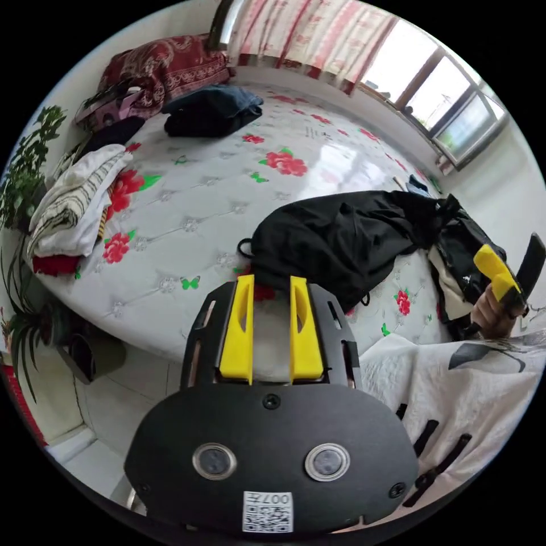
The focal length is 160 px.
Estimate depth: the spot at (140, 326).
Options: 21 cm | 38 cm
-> 21 cm
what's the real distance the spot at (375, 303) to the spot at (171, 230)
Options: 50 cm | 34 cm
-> 50 cm
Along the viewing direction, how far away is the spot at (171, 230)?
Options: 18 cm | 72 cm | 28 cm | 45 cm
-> 28 cm
